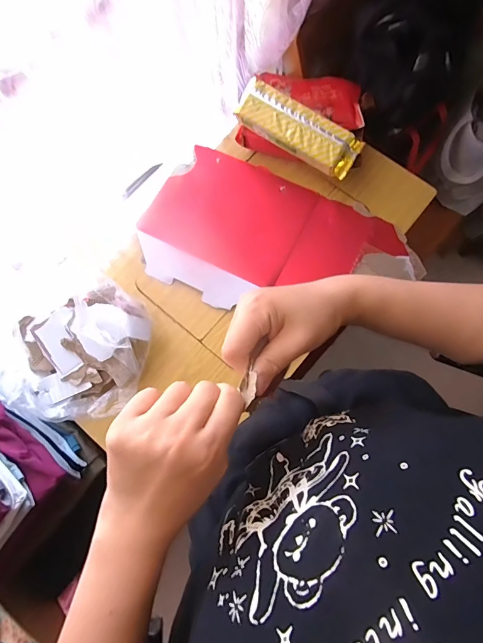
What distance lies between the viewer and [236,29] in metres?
0.721

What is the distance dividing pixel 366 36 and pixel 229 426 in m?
0.748

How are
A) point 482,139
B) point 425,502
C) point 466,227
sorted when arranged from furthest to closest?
point 466,227, point 482,139, point 425,502

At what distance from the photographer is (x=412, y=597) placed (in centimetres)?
16.8

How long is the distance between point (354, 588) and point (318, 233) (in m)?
0.653

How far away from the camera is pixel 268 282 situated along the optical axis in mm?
746

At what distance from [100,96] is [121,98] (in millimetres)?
40

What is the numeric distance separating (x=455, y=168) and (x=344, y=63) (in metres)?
0.410

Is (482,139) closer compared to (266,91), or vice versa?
(266,91)

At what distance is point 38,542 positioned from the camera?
2.203 ft

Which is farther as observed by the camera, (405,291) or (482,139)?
(482,139)

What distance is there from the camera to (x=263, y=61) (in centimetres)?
78.0

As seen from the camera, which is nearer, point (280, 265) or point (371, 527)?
point (371, 527)

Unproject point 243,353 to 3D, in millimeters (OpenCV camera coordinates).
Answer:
(1, 24, 272)

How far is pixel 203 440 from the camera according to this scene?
0.230 m

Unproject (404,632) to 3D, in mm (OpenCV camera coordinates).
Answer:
(72, 138, 161)

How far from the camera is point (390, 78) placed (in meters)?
0.699

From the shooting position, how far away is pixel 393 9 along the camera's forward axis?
625 millimetres

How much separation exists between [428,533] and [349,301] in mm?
170

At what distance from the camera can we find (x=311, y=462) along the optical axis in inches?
11.13

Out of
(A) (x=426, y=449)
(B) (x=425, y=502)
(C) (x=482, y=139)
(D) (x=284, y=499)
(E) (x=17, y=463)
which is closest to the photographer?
(B) (x=425, y=502)

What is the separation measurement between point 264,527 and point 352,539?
7.1 cm

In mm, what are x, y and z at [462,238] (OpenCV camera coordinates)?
(929, -347, 1523)
